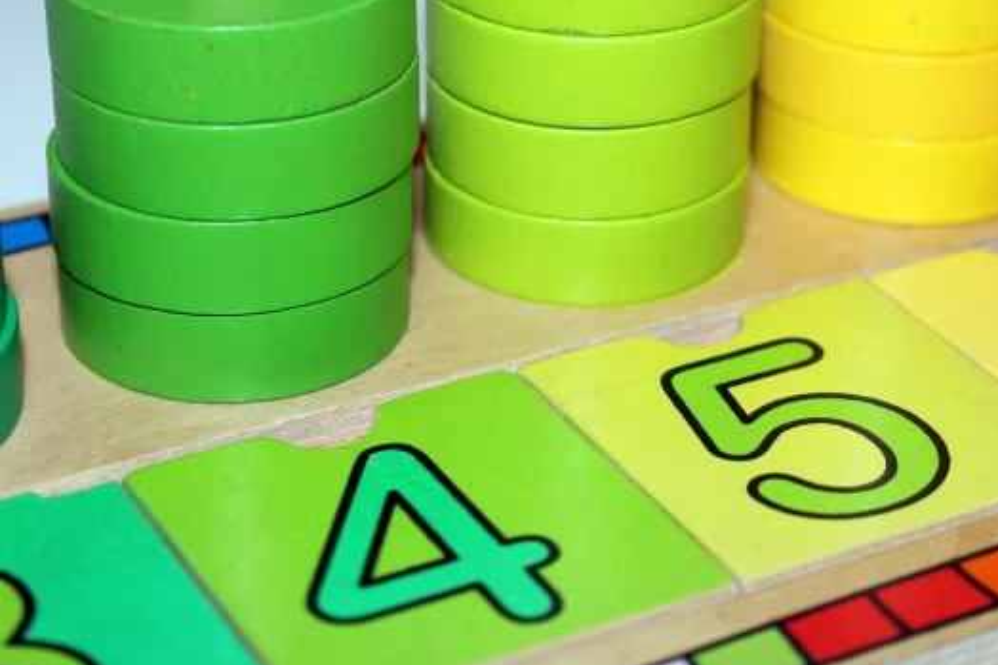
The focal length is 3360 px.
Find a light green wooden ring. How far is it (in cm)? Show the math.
Pixel: (229, 20)
Edges: (46, 20), (416, 16)
Size in the image = √((416 - 46)² + (20 - 16)²) = 370 px
True size ≈ 3.5 cm
Distance from the camera = focal length · true size / size in the image = 3360 · 3.5 / 370 = 31.8 cm
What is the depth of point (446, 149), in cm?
35.3
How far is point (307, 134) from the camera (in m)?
0.321
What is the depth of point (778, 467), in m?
0.326
